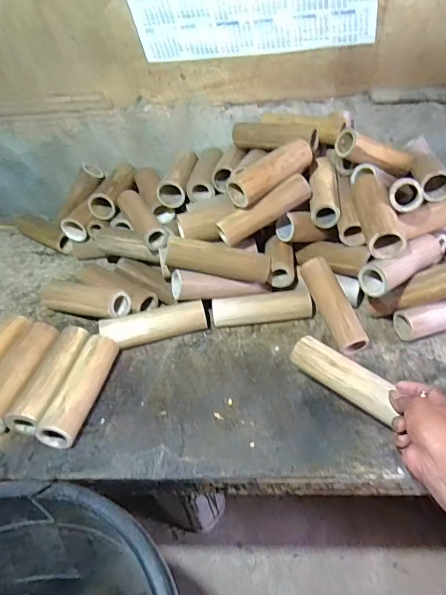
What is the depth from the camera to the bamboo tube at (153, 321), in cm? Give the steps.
Opposite edges: (100, 334), (205, 311)
Real size across the line of sight ≈ 19.3 cm
Size in the image = √((205 − 100)² + (334 − 311)²) = 107 px
Focal length ≈ 420 px
Distance = focal length × real size / size in the image = 420 × 19.3 / 107 = 75.8 cm
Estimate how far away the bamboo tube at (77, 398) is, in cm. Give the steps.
Opposite edges: (106, 336), (48, 446)
Real size across the line of sight ≈ 19.0 cm
Size in the image = √((106 − 48)² + (446 − 336)²) = 124 px
Distance = focal length × real size / size in the image = 420 × 19.0 / 124 = 64.4 cm
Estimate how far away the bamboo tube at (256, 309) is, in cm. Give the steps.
Opposite edges: (211, 314), (312, 301)
Real size across the line of sight ≈ 18.8 cm
Size in the image = √((312 − 211)² + (314 − 301)²) = 102 px
Distance = focal length × real size / size in the image = 420 × 18.8 / 102 = 77.4 cm
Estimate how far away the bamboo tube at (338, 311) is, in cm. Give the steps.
Opposite edges: (308, 259), (357, 350)
Real size across the line of sight ≈ 17.9 cm
Size in the image = √((357 − 308)² + (350 − 259)²) = 103 px
Distance = focal length × real size / size in the image = 420 × 17.9 / 103 = 73.0 cm
